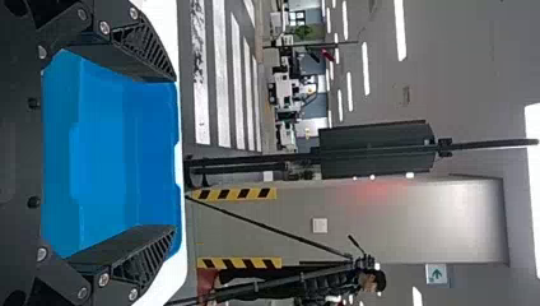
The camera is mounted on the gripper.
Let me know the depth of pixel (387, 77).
537 cm

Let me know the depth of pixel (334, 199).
246 cm

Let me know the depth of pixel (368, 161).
176 cm

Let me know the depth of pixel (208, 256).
256 cm

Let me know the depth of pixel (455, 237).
233 cm

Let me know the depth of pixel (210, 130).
321 cm

